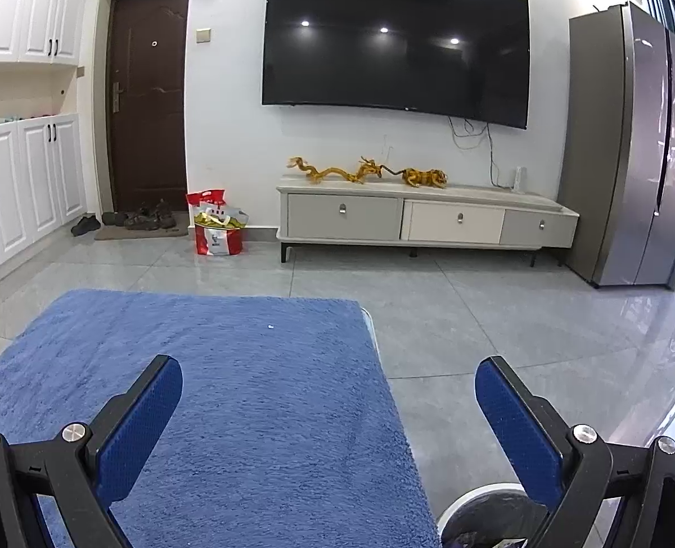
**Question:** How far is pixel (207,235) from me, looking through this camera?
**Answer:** Around 72 in.

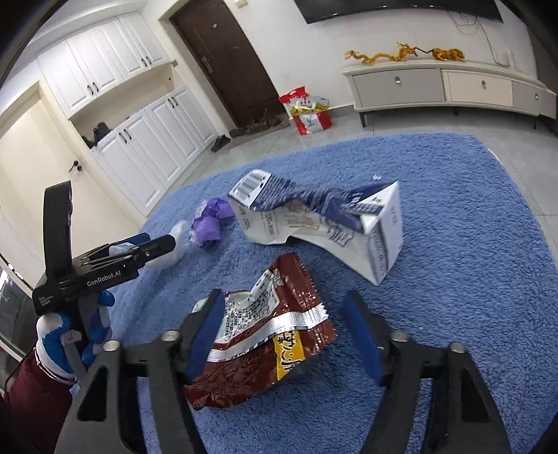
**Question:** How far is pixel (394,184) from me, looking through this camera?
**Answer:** Around 4 in.

